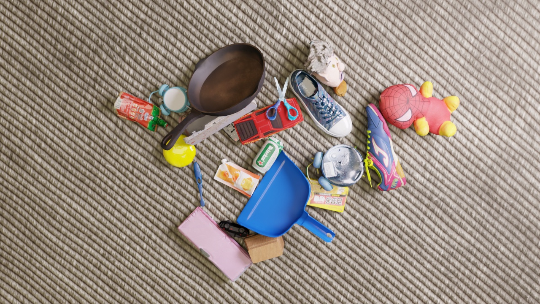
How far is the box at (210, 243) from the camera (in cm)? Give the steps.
Edges: (187, 217), (244, 272)
True size across the line of sight ≈ 22.9 cm
Size in pixels = sqrt((244 - 187)^2 + (272 - 217)^2) = 79 px
Focal length ≈ 390 px
Depth = focal length * true size / size in pixels = 390 * 22.9 / 79 = 113.1 cm
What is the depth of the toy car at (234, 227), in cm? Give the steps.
Edges: (219, 222), (248, 235)
True size across the line of sight ≈ 9.3 cm
Size in pixels = sqrt((248 - 219)^2 + (235 - 222)^2) = 32 px
Depth = focal length * true size / size in pixels = 390 * 9.3 / 32 = 113.3 cm
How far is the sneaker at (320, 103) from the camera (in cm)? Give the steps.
Edges: (290, 74), (347, 134)
True size across the line of sight ≈ 22.8 cm
Size in pixels = sqrt((347 - 290)^2 + (134 - 74)^2) = 83 px
Depth = focal length * true size / size in pixels = 390 * 22.8 / 83 = 107.1 cm
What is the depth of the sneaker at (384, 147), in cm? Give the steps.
Edges: (368, 104), (396, 188)
True size across the line of sight ≈ 24.2 cm
Size in pixels = sqrt((396 - 368)^2 + (188 - 104)^2) = 89 px
Depth = focal length * true size / size in pixels = 390 * 24.2 / 89 = 106.0 cm
